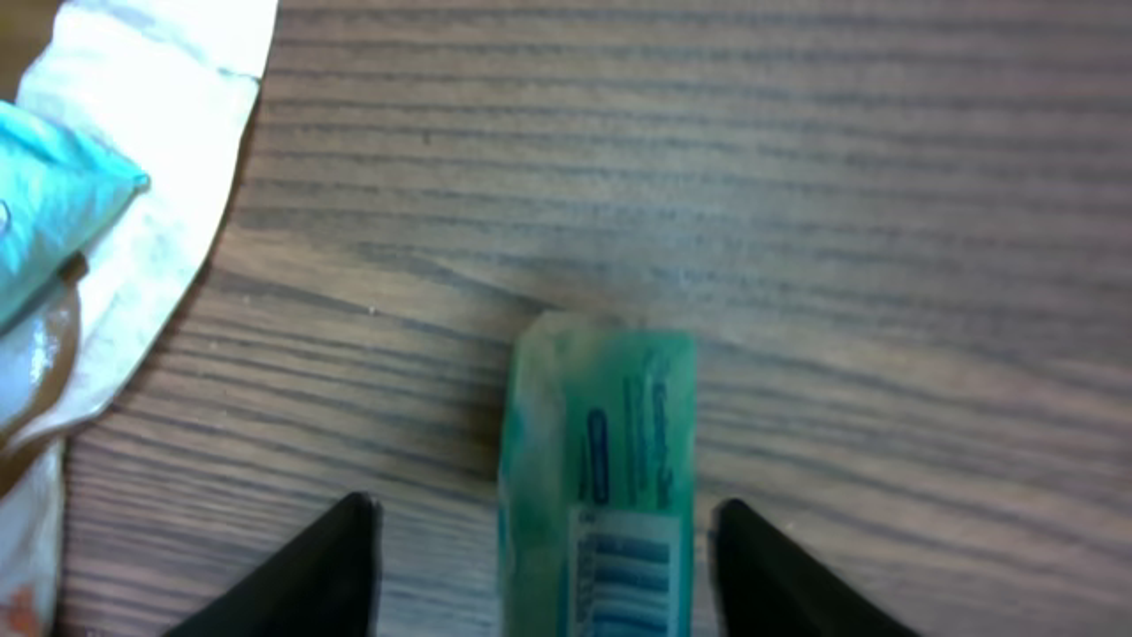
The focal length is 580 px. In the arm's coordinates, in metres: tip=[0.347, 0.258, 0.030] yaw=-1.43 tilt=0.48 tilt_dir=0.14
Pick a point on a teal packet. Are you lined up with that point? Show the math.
Teal packet: pixel (598, 418)
Where the gripper would land: (559, 526)
Gap right in the picture ≈ 0.006 m
Gap up in the picture ≈ 0.019 m
Picture right, in the arm's axes = (cos(yaw), sin(yaw)) = (cos(-1.43), sin(-1.43)) = (0.140, -0.990)
Picture up, in the arm's axes = (-sin(yaw), cos(yaw)) = (0.990, 0.140)
Move = gap right × picture right + gap up × picture up = 0.006 × (0.140, -0.990) + 0.019 × (0.990, 0.140) = (0.020, -0.003) m
Target = tip + move = (0.347, 0.258) + (0.020, -0.003) = (0.367, 0.255) m
Distance to move = √(0.020² + (-0.003)²) = 0.02022 m
Lined up (within 0.02 m)? 0.02022 ≥ 0.02, so no
